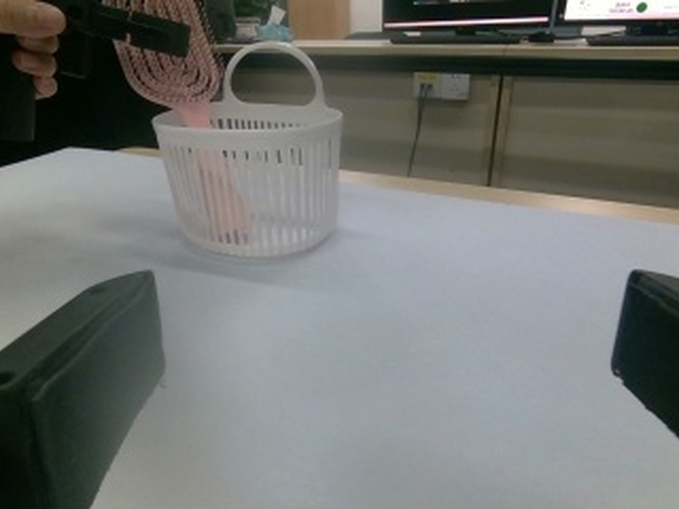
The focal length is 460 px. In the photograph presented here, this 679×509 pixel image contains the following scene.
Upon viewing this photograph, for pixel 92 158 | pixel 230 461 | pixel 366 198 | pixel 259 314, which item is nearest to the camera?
pixel 230 461

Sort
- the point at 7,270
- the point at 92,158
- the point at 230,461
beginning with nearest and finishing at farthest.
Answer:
the point at 230,461 < the point at 7,270 < the point at 92,158

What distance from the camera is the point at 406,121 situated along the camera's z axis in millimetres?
1510

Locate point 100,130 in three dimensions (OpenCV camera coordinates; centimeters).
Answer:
(-60.2, -31.4, 116.5)

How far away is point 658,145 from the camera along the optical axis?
1278 mm

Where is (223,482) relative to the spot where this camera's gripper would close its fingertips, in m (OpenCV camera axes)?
(-0.055, 0.082, 0.066)

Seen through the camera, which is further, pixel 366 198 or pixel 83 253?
pixel 366 198

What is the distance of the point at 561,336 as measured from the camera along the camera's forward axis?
24.7cm

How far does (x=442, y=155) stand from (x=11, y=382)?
1.550 m

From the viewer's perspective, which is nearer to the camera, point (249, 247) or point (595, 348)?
point (595, 348)

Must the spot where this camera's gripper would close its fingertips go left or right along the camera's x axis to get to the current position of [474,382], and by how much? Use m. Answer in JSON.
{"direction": "right", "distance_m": 0.054}

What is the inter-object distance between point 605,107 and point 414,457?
1.409 metres

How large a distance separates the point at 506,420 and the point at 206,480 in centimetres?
12.6

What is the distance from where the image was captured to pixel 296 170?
310 mm

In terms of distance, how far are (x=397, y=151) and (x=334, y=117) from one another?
1272mm

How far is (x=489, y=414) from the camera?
0.202 meters

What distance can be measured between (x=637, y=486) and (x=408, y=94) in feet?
4.697

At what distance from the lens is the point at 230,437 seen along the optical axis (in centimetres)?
19.7

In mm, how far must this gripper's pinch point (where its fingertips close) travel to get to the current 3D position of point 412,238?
253

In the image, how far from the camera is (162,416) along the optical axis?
8.22 inches

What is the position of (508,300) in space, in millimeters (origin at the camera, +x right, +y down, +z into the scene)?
(103, 28, 280)

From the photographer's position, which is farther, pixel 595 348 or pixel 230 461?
pixel 595 348

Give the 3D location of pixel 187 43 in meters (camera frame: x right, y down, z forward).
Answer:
(-0.103, -0.144, 0.314)

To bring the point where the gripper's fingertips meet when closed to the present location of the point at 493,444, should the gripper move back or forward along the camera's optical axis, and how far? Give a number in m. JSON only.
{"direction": "forward", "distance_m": 0.076}

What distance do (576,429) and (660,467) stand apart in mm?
31

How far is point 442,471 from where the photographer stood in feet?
0.583

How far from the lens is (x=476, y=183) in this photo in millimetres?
1519
